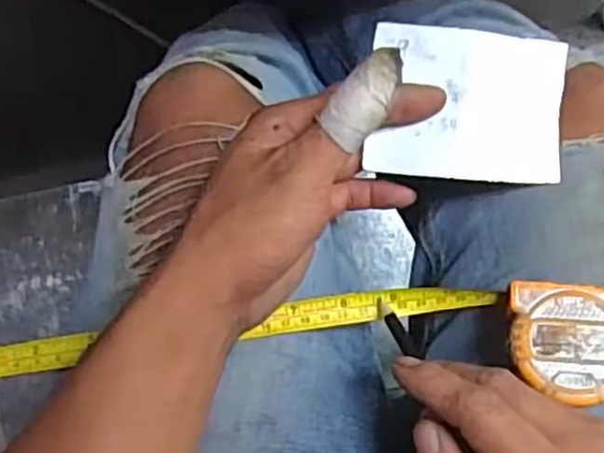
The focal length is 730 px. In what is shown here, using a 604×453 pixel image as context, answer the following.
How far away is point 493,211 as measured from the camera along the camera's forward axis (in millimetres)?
395

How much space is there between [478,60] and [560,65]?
4.5 cm

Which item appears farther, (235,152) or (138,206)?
(138,206)

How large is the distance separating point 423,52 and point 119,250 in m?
0.184

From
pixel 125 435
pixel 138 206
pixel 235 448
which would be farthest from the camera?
pixel 138 206

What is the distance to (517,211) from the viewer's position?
385 millimetres

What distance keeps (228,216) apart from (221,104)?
4.59 inches

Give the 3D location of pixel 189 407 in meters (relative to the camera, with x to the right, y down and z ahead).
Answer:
(-0.048, 0.077, 0.309)

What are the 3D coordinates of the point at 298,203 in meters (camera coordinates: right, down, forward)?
(-0.002, -0.010, 0.303)

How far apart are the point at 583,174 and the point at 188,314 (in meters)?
0.216

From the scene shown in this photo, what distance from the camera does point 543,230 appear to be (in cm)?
37.9

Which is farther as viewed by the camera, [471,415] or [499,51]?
[499,51]

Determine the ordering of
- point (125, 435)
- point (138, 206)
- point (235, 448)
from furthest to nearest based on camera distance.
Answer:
point (138, 206), point (235, 448), point (125, 435)

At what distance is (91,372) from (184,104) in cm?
15.9

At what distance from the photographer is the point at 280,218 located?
0.990 feet

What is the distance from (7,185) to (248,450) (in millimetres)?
749

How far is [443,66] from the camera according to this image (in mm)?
364

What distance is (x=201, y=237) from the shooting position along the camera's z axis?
309mm

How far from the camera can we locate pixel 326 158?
303 millimetres

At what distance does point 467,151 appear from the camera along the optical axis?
37.0cm

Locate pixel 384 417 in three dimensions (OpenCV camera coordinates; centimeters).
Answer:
(4.4, 10.3, 39.0)

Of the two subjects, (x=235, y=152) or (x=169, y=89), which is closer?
(x=235, y=152)

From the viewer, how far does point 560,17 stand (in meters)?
0.877
